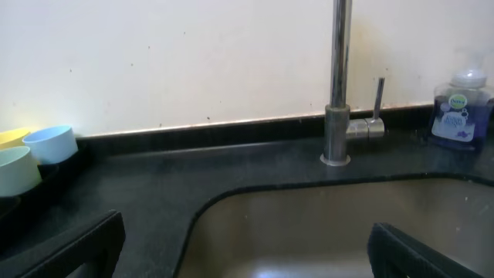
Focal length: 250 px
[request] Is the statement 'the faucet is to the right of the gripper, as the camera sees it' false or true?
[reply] true
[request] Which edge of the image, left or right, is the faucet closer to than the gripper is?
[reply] right
